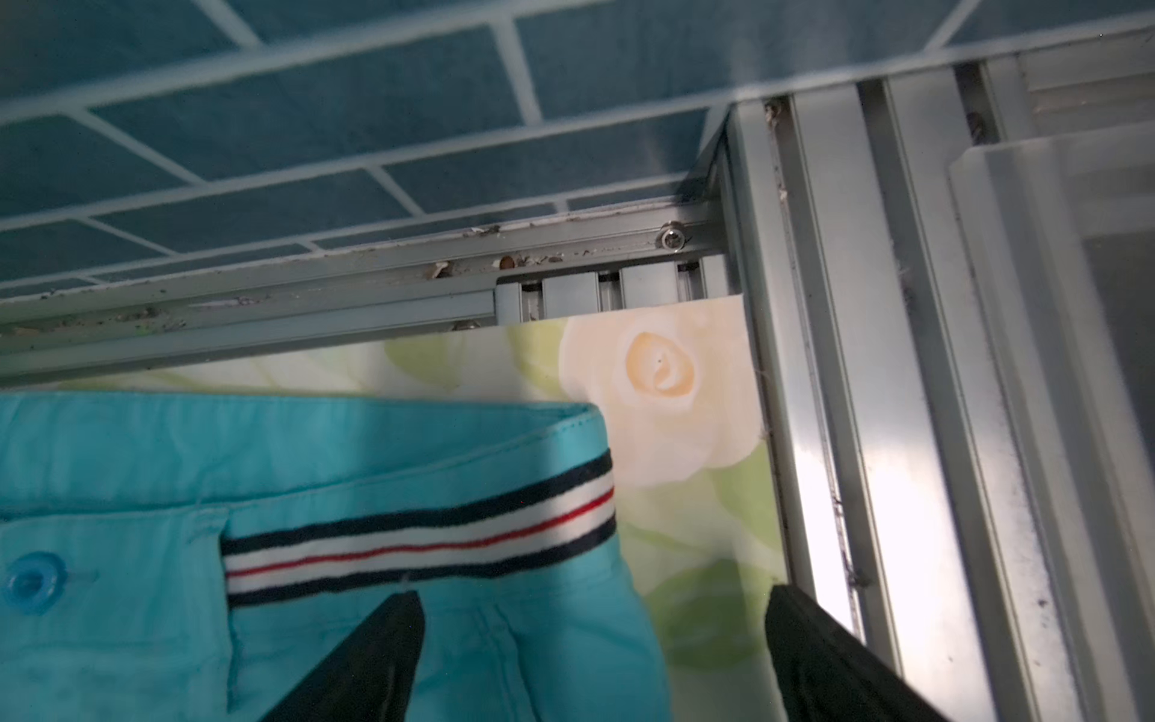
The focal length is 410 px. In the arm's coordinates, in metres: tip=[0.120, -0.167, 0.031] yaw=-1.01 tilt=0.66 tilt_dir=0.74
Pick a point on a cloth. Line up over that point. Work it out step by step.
Cloth: pixel (234, 520)
Spot straight below the gripper: (593, 574)
Gap right in the image ≈ -0.120 m
Gap up in the image ≈ 0.010 m
Image right, in the arm's axes = (cos(yaw), sin(yaw)) = (cos(-1.01), sin(-1.01)) = (0.532, -0.847)
Image up, in the arm's axes = (-sin(yaw), cos(yaw)) = (0.847, 0.532)
Move = gap right · image right + gap up · image up = -0.120 · (0.532, -0.847) + 0.010 · (0.847, 0.532) = (-0.055, 0.107) m
New position = tip + move = (0.120, -0.167) + (-0.055, 0.107) = (0.065, -0.060) m
Length of the move = √((-0.055)² + 0.107²) = 0.120 m
Lined up to begin with (within 0.02 m)? 0.120 ≥ 0.02, so no
